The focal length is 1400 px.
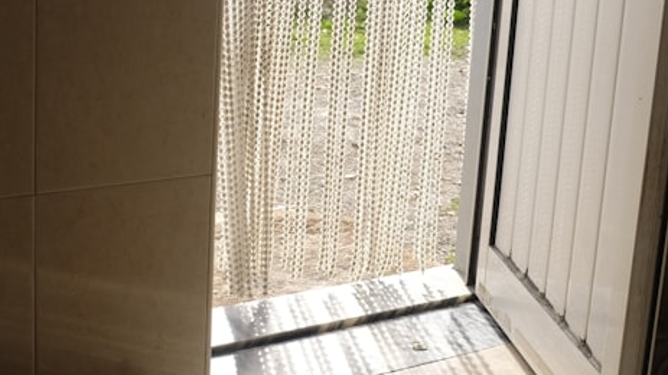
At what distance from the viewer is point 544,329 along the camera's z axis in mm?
2716

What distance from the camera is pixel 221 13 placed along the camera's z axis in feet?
7.52

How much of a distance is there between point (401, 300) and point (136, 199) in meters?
1.02

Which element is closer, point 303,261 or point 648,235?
point 648,235

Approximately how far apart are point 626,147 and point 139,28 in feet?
2.69

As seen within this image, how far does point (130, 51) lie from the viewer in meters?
2.21

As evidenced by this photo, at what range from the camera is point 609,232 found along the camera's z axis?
2.38 metres

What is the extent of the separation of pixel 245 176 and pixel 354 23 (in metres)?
0.39

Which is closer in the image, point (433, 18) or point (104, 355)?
point (104, 355)

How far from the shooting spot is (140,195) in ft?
7.48

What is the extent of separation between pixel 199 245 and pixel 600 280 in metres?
0.70

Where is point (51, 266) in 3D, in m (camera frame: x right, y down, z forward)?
(-0.44, 0.12, 2.21)

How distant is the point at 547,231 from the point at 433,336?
1.33 ft

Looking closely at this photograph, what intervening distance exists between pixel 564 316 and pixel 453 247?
0.88m

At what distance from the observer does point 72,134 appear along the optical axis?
2.18 meters

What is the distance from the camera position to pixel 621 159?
2.34m

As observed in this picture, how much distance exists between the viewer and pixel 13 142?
2112 mm

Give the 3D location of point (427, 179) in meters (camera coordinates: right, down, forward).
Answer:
(0.21, -0.02, 3.19)

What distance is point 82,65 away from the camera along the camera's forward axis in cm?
216

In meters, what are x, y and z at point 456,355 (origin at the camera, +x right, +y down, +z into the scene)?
(0.26, 0.35, 2.90)
